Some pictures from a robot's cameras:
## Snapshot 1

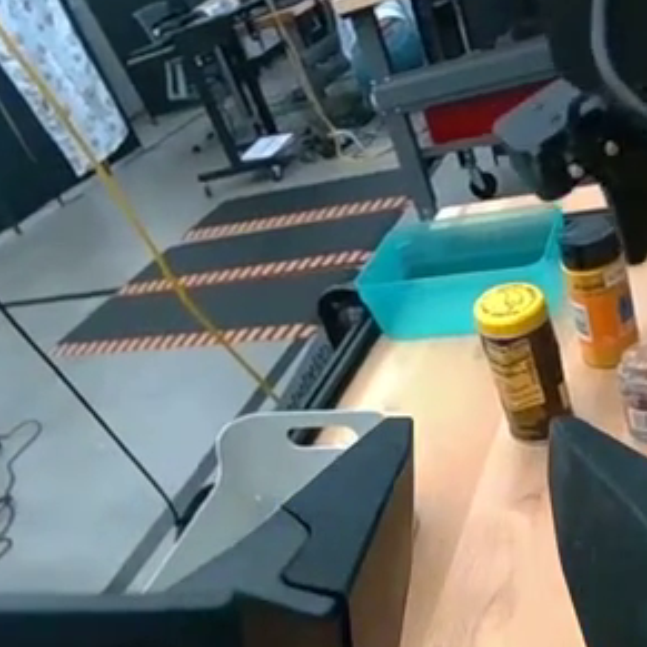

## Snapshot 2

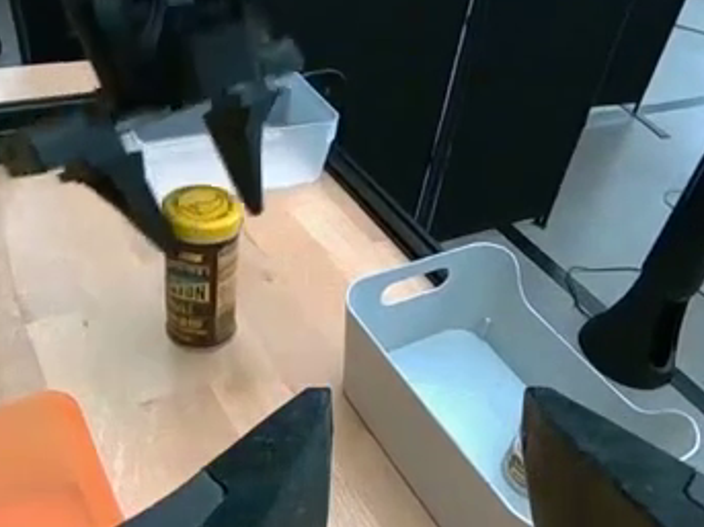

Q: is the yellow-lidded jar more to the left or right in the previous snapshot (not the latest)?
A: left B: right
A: B
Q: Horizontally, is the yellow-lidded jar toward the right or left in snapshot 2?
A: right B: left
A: B
